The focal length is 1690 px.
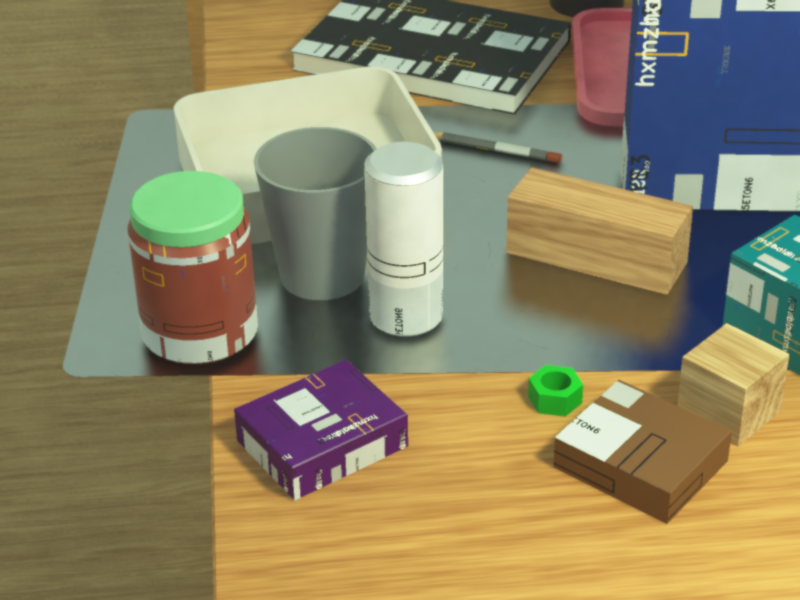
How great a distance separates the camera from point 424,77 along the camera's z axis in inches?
57.75

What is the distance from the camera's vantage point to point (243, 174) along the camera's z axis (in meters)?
1.373

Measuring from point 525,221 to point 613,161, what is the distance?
0.535 feet

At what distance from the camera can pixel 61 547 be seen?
7.467ft

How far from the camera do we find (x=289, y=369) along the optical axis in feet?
3.843

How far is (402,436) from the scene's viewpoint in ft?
3.594

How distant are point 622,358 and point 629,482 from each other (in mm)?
149

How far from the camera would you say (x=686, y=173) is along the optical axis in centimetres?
130.6

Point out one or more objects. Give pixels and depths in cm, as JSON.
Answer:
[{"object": "can", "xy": [404, 238], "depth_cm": 114.5}, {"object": "cup", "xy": [316, 219], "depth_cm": 118.2}]

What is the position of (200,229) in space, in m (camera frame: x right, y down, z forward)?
(-0.131, -0.046, 1.111)

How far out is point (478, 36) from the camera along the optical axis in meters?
1.527

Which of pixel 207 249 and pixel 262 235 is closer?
pixel 207 249

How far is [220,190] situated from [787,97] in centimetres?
43.5

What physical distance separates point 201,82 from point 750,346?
6.007ft

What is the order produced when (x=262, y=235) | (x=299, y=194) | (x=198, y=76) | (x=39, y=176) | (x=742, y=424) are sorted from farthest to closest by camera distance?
(x=39, y=176) → (x=198, y=76) → (x=262, y=235) → (x=299, y=194) → (x=742, y=424)

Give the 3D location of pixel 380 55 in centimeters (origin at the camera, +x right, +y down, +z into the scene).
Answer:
(-1.7, -21.8, 150.0)

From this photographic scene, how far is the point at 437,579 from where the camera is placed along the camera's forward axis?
3.306ft

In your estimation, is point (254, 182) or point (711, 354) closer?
point (711, 354)
